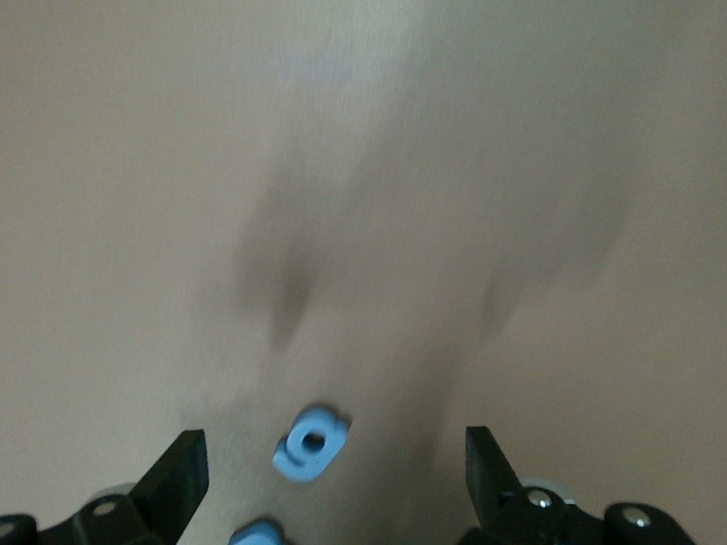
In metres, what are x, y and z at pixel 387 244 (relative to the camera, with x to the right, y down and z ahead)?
(0.010, -0.013, 0.195)

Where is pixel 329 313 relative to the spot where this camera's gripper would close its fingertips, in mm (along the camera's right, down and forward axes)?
(-5, -42, 35)

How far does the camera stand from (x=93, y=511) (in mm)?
101

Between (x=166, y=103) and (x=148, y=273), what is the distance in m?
0.07

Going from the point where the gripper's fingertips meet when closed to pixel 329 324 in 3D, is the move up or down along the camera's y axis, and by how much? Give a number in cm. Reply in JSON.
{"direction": "up", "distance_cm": 3.7}

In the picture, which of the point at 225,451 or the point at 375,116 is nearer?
the point at 375,116

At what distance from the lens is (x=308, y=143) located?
7.35 inches

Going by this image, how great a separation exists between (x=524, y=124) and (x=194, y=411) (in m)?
0.20

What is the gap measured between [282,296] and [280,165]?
0.189ft

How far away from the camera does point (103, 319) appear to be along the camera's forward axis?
0.20 m

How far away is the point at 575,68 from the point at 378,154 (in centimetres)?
9.1

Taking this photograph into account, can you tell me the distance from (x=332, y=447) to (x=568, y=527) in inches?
4.85

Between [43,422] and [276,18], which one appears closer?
[276,18]

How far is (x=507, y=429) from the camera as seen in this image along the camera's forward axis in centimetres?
21.1

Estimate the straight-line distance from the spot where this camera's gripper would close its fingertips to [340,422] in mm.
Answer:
44

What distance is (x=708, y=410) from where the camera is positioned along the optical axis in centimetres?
21.3

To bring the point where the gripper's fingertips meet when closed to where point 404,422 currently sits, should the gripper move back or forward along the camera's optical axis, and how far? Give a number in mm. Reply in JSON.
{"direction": "forward", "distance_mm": 45}

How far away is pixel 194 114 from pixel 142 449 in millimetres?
156

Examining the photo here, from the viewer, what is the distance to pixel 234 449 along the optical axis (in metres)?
0.21

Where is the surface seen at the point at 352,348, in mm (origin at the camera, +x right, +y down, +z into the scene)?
(-6, 34, 202)

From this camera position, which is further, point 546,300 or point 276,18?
point 546,300

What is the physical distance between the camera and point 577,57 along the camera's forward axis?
18.4 centimetres

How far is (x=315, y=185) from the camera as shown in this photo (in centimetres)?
19.0

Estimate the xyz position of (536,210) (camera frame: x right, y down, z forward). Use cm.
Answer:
(7.6, -2.8, 19.4)

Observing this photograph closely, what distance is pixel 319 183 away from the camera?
0.19 meters
